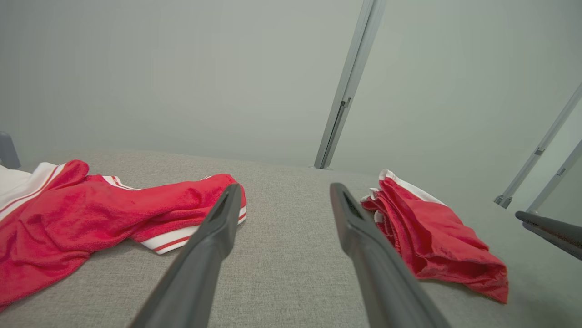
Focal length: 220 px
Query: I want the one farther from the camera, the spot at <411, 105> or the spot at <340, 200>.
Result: the spot at <411, 105>
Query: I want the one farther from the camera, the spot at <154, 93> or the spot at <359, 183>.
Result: the spot at <154, 93>
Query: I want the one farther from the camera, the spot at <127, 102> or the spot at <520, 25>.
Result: the spot at <520, 25>
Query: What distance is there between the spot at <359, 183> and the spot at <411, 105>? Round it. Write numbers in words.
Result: fifty-one centimetres
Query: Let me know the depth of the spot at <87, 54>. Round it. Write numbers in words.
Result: fifty-three centimetres
